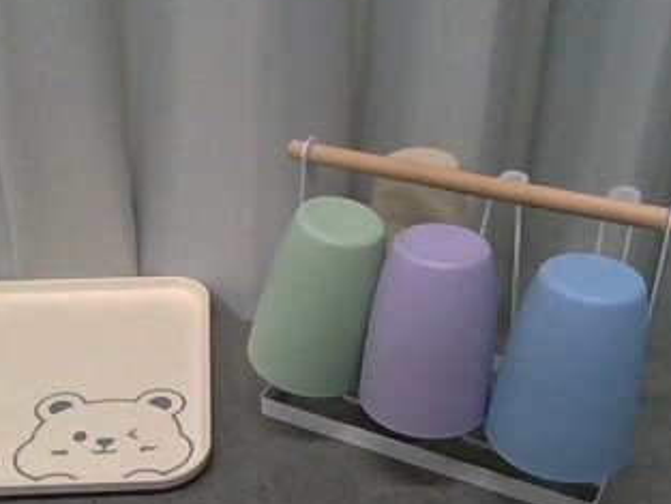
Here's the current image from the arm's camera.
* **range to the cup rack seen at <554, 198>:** 535 mm.
